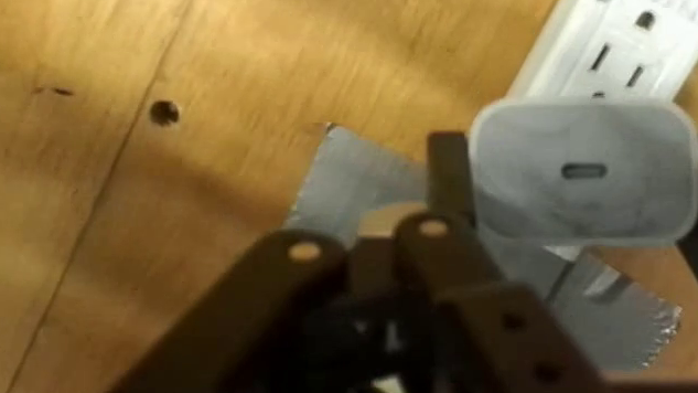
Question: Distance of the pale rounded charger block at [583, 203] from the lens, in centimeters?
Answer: 15.2 centimetres

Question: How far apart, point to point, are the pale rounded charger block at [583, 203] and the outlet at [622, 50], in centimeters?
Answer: 10.6 centimetres

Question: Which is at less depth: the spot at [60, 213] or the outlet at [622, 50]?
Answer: the outlet at [622, 50]

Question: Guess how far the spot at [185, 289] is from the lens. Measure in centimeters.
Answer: 30.9 centimetres

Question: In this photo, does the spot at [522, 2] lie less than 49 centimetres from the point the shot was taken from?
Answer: yes

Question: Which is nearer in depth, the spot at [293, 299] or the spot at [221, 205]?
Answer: the spot at [293, 299]

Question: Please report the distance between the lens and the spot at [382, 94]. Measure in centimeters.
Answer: 27.7 centimetres

